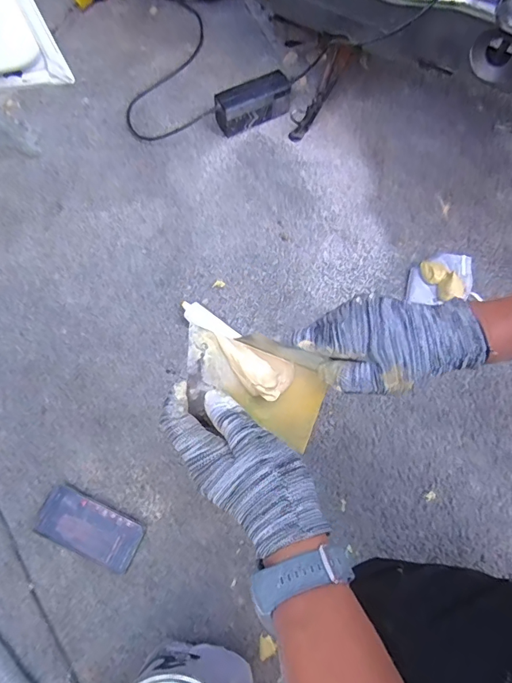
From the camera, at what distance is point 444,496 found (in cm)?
67.2

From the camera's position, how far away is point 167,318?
2.610ft

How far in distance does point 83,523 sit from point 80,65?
107.6cm

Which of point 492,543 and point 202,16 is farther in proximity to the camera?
point 202,16

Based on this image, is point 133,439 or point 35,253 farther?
point 35,253

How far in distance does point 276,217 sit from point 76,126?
53.3 centimetres

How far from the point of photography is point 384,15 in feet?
2.392

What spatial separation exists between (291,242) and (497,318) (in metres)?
0.568

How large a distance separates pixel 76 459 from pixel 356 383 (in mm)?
553

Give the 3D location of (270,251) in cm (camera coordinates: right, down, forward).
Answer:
(2.8, -17.8, 85.2)

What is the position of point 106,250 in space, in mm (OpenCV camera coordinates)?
(-299, -182, 860)

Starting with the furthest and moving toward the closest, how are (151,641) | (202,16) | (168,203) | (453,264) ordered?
(202,16)
(168,203)
(453,264)
(151,641)

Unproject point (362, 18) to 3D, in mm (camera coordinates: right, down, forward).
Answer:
(188, -571, 760)

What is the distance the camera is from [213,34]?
111.5 cm

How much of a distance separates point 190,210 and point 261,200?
0.150 meters

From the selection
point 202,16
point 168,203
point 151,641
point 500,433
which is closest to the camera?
point 151,641

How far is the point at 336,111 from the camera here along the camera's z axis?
3.257 feet

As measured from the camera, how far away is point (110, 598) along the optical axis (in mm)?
635

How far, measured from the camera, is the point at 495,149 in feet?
3.076

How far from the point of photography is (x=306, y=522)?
0.934 feet

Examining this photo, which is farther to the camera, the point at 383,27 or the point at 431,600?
the point at 383,27

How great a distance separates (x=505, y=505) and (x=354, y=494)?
23.2 cm

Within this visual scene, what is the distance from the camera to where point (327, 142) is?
3.143 ft
